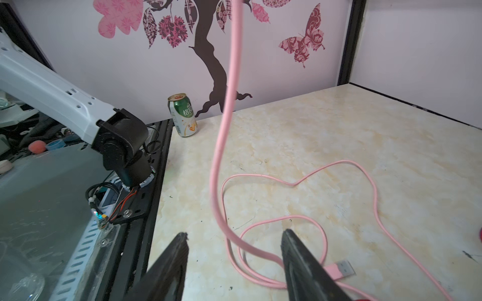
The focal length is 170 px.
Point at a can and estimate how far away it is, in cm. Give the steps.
Pixel: (179, 107)
Endpoints: (172, 118), (193, 111)
Span in the image = √((193 − 172)² + (118 − 111)²) = 22 px
Real span ≈ 6.1 cm
Depth = focal length × real span ÷ span in the image = 170 × 6.1 ÷ 22 = 47.1 cm
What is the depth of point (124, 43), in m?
0.520
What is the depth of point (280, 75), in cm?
67.1
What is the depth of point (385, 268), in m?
0.209
